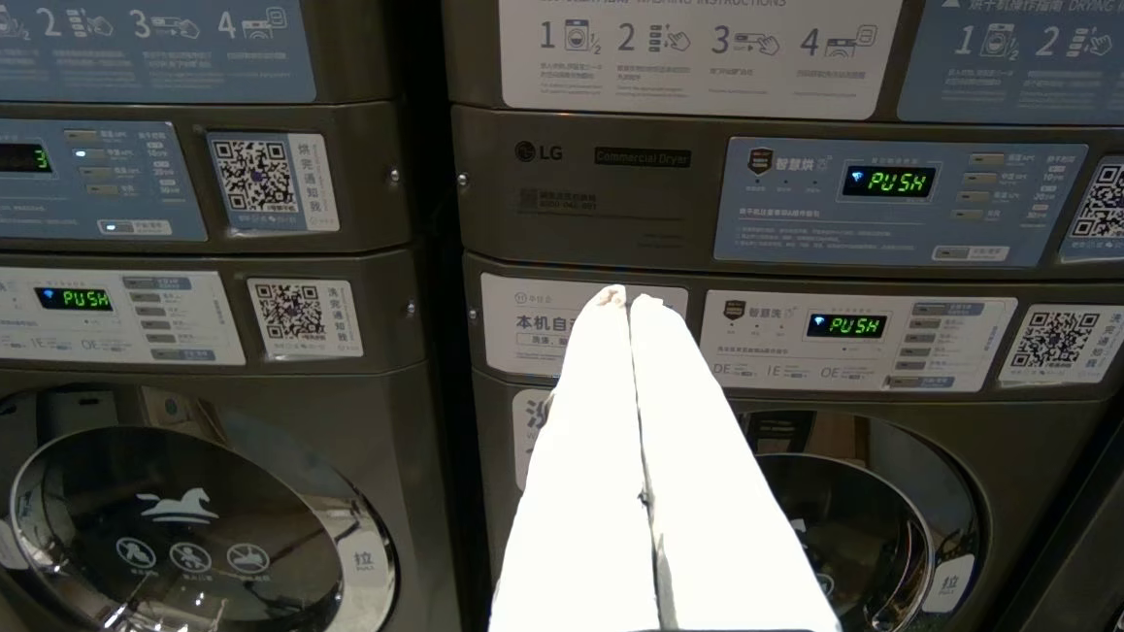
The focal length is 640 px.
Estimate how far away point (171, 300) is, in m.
0.61
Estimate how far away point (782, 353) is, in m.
0.60
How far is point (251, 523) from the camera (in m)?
0.81
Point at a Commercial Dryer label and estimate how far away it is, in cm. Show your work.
Pixel: (642, 157)
Edges: (594, 155), (690, 159)
Span in pixels = sqrt((690 - 594)**2 + (159 - 155)**2) = 96 px
Physical span ~ 7.7 cm
Distance = focal length * physical span / span in pixels = 640 * 7.7 / 96 = 51.3 cm
